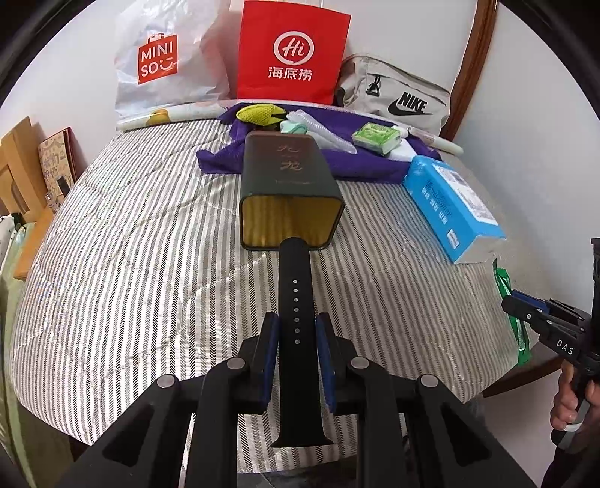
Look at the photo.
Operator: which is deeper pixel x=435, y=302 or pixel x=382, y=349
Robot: Pixel x=435, y=302.
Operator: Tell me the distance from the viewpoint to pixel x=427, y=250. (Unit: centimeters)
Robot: Approximately 24.0 cm.
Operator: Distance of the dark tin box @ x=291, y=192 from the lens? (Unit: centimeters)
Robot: Approximately 16.0 cm.
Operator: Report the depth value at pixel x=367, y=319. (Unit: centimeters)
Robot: Approximately 18.0 cm.
